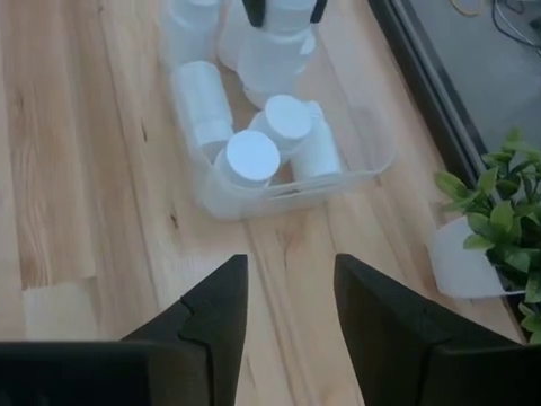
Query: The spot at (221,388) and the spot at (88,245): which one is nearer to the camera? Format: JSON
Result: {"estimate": "spot at (221,388)"}
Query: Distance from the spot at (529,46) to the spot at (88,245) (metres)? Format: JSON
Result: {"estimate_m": 3.169}
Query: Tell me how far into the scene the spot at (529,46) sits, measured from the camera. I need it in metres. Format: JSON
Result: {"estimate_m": 2.546}
